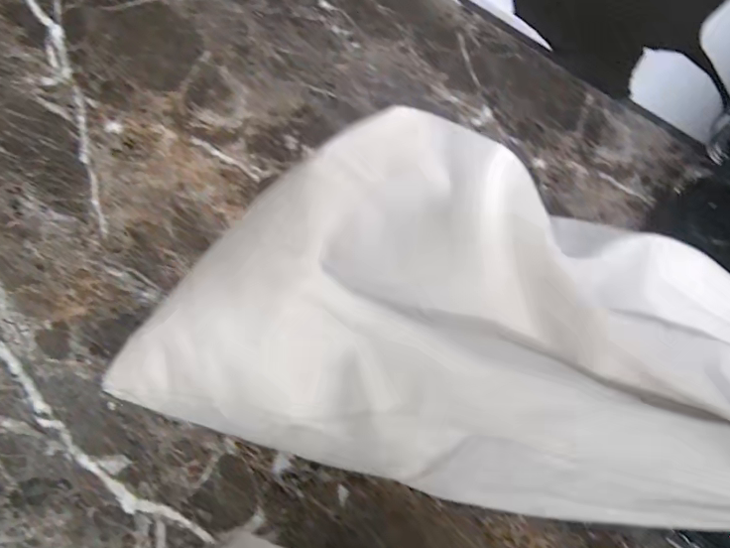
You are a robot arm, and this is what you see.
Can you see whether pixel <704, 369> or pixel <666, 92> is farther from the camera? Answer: The farther one is pixel <666, 92>.
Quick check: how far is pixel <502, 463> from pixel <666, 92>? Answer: Roughly 37.2cm.
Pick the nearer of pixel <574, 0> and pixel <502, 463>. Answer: Pixel <502, 463>, it seems.
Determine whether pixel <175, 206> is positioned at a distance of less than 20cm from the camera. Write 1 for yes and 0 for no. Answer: 0
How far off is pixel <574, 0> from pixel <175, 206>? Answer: That's roughly 32.2cm.
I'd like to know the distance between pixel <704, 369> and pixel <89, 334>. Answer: I'd say 24.4cm.
